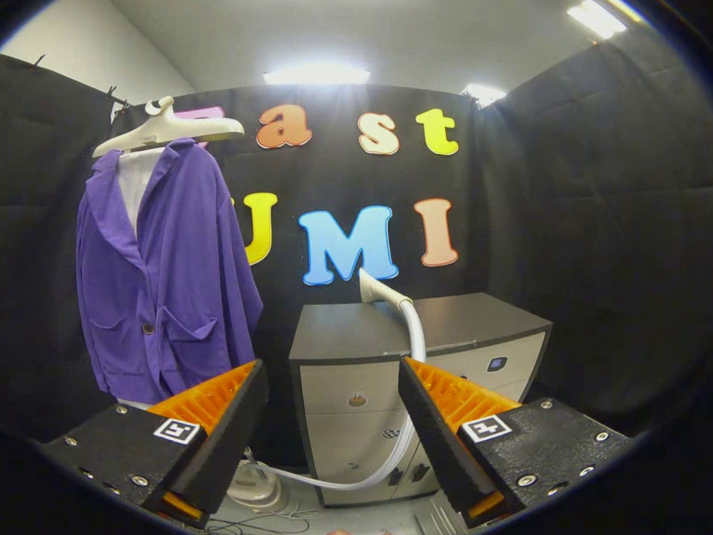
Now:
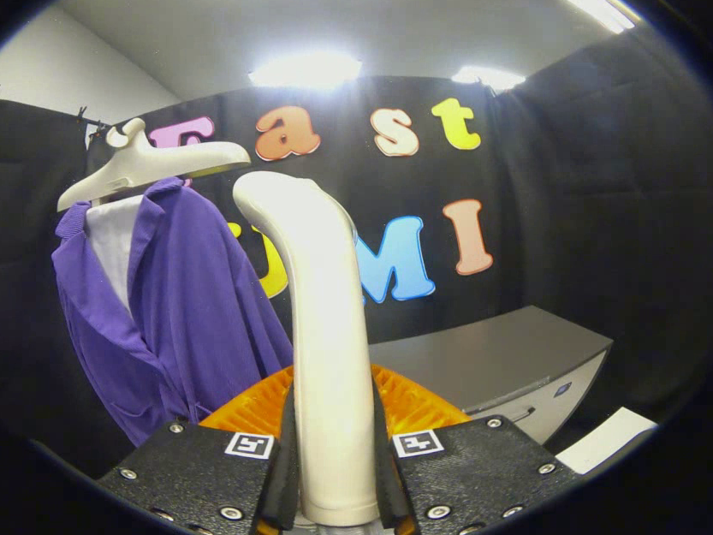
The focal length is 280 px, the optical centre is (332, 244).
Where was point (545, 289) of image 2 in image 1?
[506, 285]
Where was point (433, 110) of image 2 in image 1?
[417, 118]
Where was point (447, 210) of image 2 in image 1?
[418, 206]
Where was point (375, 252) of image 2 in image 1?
[346, 234]
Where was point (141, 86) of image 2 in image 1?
[164, 75]
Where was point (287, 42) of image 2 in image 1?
[304, 46]
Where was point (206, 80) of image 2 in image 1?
[223, 74]
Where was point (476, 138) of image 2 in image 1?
[454, 145]
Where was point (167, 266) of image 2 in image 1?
[171, 197]
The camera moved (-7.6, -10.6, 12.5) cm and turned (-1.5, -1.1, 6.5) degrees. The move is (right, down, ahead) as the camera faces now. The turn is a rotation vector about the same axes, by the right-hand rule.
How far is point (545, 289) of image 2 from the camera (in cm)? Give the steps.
In image 1: (506, 285)
Lens distortion: too large to triangulate
Depth ~ 81.4 cm
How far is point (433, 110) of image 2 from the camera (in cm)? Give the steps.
In image 1: (417, 118)
Lens distortion: too large to triangulate
Depth ~ 96.8 cm
